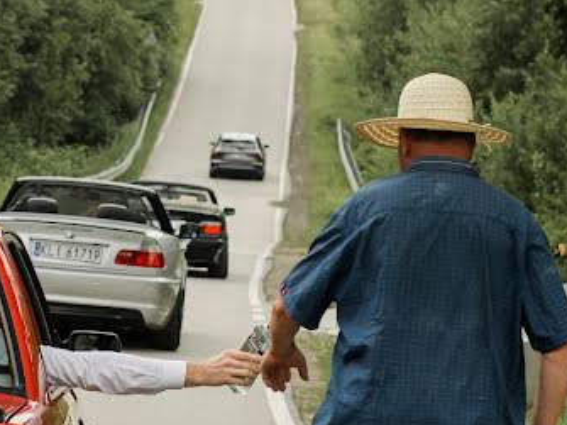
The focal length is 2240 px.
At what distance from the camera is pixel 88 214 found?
21.4m

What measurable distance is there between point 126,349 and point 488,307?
15.4m

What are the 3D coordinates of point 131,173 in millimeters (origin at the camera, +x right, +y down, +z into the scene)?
(-4677, -1201, 68922)

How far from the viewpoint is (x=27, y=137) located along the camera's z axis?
6897 centimetres

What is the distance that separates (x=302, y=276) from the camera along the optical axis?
5.61 m

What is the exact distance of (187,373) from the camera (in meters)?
6.47

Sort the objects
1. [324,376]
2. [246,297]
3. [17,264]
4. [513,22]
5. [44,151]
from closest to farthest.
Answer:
[17,264] → [324,376] → [246,297] → [513,22] → [44,151]

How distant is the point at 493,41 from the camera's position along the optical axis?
179 feet

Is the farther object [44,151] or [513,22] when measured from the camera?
[44,151]

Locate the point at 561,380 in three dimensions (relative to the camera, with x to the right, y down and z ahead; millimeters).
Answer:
(686, 416, 5614)

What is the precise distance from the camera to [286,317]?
572 cm

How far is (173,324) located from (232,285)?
1209 cm

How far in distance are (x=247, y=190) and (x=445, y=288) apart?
59.3 m

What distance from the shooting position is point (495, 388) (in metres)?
5.41

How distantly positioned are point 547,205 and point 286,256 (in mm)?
7358

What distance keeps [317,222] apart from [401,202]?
159 ft

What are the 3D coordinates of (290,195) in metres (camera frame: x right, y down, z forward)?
(0.19, -0.48, 63.96)

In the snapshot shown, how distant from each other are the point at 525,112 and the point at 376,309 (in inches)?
1395

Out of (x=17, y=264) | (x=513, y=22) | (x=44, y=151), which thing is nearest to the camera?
(x=17, y=264)

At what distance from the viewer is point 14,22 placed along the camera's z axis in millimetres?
67938

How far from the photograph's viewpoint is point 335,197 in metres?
60.7

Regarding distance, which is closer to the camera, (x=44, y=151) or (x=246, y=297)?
(x=246, y=297)
